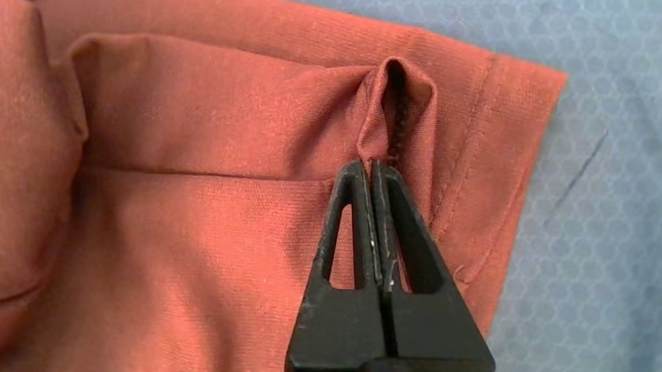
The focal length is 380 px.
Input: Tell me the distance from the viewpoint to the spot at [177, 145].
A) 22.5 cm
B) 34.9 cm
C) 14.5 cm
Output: C
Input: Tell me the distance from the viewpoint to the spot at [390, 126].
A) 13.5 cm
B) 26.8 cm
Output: A
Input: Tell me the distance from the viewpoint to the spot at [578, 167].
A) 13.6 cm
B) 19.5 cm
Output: A
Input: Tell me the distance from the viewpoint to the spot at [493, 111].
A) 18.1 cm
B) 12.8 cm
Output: B
